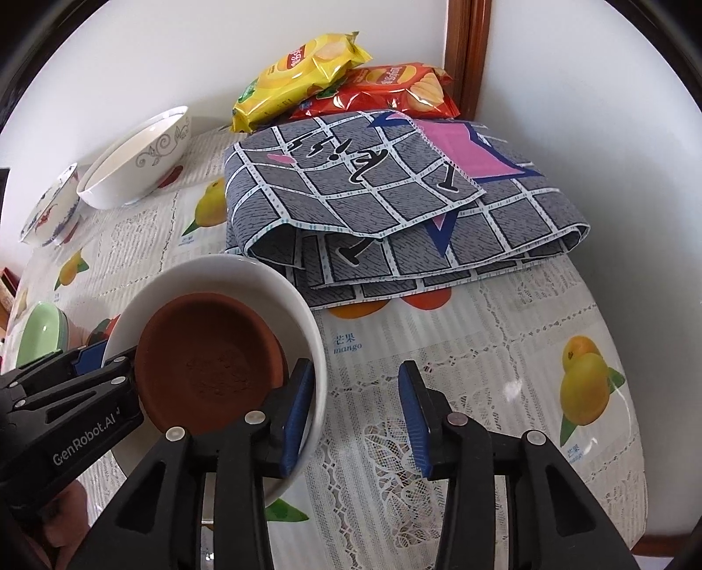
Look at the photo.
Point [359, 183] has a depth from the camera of 18.2 cm.
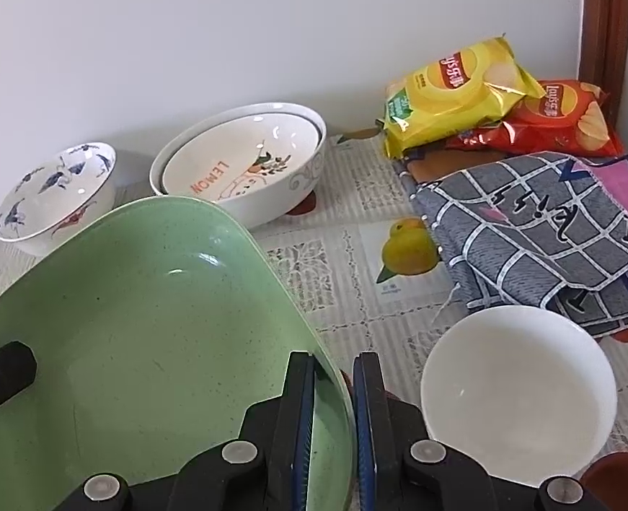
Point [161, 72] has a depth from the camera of 50.3 cm.
